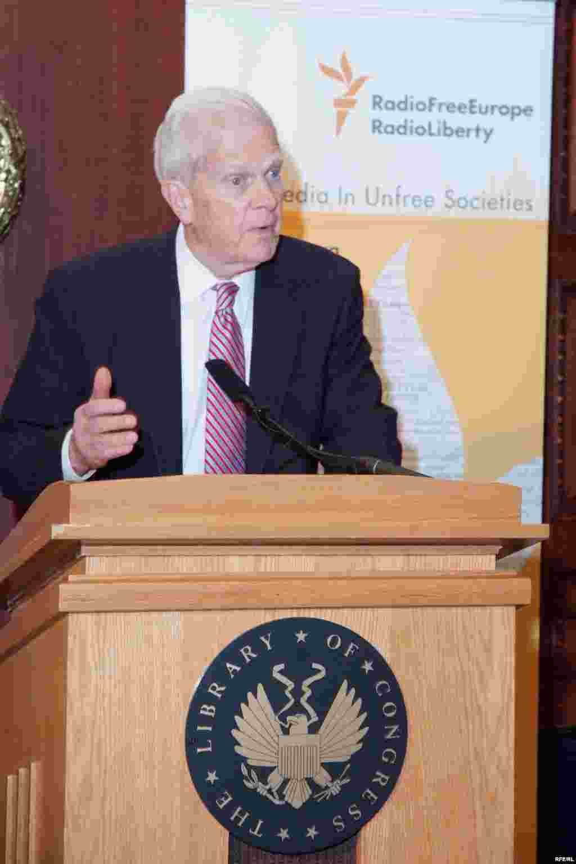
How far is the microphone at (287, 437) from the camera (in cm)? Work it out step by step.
Edges: (210, 359), (416, 477)
Physical size parallel to the image plane ≈ 35.9 cm
Size in the image = √((416 − 210)² + (477 − 359)²) = 237 px
Focal length ≈ 2220 px
Depth = focal length × physical size ÷ size in the image = 2220 × 35.9 ÷ 237 = 336.3 cm
